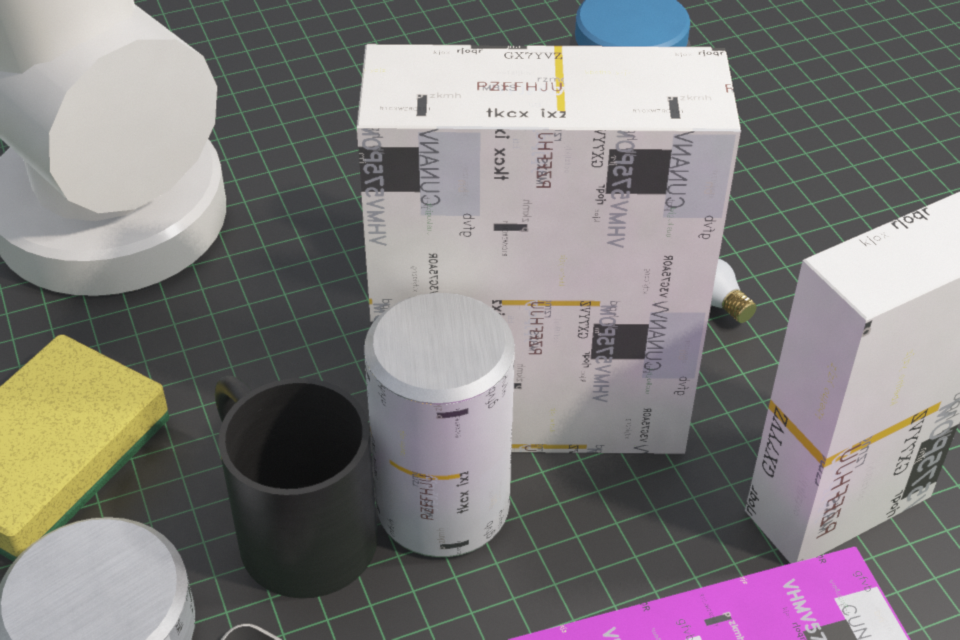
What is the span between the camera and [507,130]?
0.590m

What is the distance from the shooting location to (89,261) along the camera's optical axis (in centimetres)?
79.6

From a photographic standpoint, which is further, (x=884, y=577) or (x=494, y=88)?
(x=884, y=577)

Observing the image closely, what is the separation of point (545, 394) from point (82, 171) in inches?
10.60

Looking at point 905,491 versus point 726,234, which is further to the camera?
point 726,234

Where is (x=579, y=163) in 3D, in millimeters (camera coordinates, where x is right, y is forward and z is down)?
(42, 603, -65)

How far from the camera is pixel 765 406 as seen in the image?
76.5cm

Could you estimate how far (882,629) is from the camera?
63.5 cm

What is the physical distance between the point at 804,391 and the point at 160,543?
0.298 meters

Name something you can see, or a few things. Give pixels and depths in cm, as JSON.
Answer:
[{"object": "mug", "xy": [297, 454], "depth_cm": 70.5}, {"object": "can", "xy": [441, 421], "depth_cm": 62.0}]

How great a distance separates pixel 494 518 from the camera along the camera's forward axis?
690 mm

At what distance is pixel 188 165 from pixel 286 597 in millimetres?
259

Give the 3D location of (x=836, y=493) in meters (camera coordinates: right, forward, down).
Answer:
(0.164, 0.662, 0.080)

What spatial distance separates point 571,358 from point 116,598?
0.775 feet

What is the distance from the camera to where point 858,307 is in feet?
1.880

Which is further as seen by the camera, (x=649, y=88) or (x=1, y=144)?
(x=1, y=144)

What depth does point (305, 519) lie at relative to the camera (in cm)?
63.7

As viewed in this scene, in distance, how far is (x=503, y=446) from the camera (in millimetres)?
659
